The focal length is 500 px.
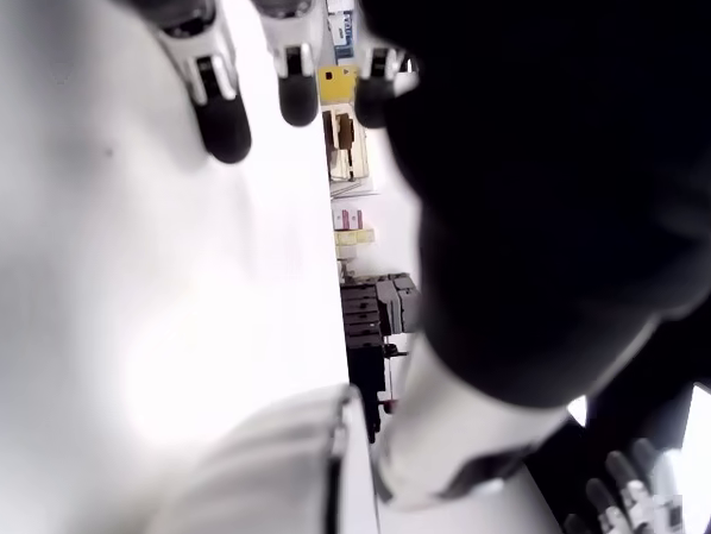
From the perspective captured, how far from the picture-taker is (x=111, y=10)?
0.062 meters

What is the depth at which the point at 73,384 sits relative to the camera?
2.20 inches

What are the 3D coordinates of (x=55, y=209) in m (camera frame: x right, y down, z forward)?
(-0.038, -0.008, 0.054)

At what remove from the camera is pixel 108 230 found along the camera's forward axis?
0.068 meters

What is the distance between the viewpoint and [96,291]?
0.065 metres

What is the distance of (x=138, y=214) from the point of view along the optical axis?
0.078 m

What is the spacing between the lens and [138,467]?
0.070m

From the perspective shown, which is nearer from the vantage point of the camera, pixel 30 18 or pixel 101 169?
pixel 30 18

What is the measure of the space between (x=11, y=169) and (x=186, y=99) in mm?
63

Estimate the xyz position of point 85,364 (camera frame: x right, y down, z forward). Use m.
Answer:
(-0.037, 0.013, 0.059)

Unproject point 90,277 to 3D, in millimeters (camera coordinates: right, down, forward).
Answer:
(-38, 1, 63)

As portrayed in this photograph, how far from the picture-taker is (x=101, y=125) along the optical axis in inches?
2.55

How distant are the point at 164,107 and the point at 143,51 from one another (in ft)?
0.050

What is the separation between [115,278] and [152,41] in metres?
0.045

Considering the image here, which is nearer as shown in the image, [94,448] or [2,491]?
[2,491]

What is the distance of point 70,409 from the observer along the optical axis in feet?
0.179

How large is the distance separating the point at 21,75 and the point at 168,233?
0.050 meters

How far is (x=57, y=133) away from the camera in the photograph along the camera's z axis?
54 mm

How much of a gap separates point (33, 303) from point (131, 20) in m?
0.050

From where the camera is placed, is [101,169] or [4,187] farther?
[101,169]
